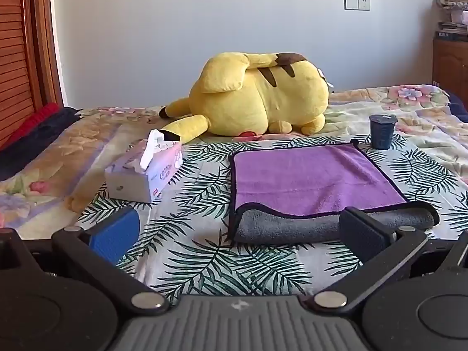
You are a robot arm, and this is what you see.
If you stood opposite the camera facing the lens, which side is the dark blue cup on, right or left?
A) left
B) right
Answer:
A
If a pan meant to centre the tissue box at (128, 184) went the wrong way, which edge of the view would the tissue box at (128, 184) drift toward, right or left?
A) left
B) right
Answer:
A
